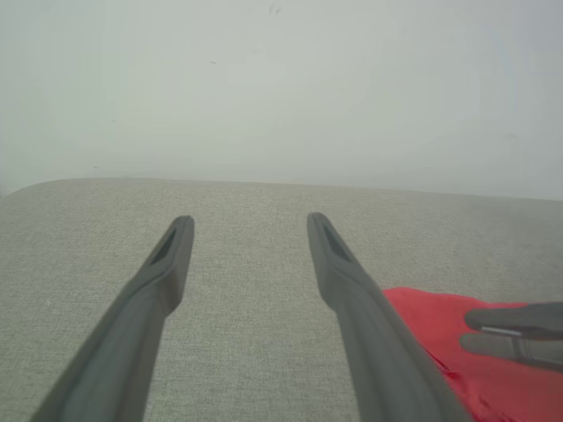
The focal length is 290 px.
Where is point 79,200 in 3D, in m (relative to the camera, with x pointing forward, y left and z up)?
(0.383, 0.283, 0.015)

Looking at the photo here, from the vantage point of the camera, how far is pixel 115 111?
570 millimetres

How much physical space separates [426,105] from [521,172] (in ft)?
1.049

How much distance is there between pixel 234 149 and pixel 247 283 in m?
0.415

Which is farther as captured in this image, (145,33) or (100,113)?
(100,113)

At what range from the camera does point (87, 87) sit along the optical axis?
1.770ft

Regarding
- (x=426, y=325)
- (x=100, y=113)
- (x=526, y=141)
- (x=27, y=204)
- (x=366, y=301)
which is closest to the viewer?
(x=366, y=301)

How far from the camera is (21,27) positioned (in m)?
0.472

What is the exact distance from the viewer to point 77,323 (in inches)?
8.71

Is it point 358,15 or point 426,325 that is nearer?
point 426,325

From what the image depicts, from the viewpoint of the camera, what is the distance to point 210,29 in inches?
19.68

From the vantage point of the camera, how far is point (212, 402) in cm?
18.8

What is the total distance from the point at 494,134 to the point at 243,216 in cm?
61.5

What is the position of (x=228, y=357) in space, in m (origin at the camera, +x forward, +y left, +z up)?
(0.213, 0.039, -0.108)

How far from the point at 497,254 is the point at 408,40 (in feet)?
1.352

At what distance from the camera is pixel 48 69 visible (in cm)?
51.6

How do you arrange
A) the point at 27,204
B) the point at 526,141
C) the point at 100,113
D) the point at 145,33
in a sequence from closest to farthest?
the point at 27,204 < the point at 145,33 < the point at 100,113 < the point at 526,141

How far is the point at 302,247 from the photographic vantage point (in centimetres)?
32.5

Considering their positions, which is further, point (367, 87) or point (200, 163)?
point (200, 163)

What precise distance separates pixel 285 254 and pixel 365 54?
0.439 meters

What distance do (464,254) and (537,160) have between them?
549mm

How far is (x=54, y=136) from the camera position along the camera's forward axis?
59.1 centimetres

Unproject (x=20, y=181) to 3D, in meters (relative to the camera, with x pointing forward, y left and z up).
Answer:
(0.645, 0.634, 0.071)
